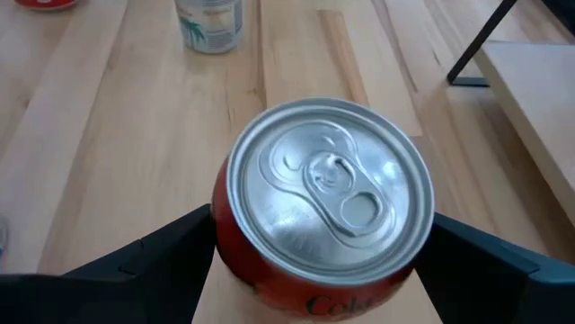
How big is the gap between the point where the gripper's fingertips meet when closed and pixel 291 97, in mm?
166

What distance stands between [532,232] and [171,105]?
296 mm

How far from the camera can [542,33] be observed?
0.357m

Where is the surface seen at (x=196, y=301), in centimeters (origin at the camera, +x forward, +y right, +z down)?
(8.8, -2.7, 4.2)

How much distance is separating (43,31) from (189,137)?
0.185m

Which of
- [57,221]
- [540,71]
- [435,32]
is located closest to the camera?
[57,221]

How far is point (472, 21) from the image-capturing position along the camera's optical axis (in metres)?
0.355

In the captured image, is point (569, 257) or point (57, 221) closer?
point (57, 221)

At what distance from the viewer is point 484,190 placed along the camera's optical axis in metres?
0.230

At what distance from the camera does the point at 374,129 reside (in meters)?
0.084

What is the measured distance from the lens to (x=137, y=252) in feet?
0.221

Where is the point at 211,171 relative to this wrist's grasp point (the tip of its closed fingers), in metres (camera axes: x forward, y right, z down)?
(0.103, -0.064, -0.013)

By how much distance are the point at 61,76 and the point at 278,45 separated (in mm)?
193

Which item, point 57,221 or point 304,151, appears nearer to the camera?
point 304,151

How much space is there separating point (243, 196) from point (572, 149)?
0.806ft

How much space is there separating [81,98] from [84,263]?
134 millimetres

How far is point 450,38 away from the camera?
0.331 metres

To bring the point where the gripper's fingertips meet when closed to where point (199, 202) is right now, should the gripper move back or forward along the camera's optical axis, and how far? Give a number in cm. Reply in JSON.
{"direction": "forward", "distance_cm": 9.0}

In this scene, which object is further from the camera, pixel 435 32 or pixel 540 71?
pixel 435 32

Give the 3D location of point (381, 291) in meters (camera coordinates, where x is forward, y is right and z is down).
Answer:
(0.071, 0.024, 0.031)

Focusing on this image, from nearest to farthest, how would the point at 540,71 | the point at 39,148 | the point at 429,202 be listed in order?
1. the point at 429,202
2. the point at 39,148
3. the point at 540,71

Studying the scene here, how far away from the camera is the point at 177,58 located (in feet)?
0.874

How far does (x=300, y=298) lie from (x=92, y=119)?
22.8 centimetres

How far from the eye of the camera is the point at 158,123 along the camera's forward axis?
0.748 feet

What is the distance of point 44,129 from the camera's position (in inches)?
8.45

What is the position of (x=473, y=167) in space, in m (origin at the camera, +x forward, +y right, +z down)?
(0.240, 0.157, 0.003)

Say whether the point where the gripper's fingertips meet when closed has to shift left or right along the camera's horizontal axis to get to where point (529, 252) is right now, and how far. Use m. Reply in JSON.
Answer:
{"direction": "right", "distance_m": 0.047}
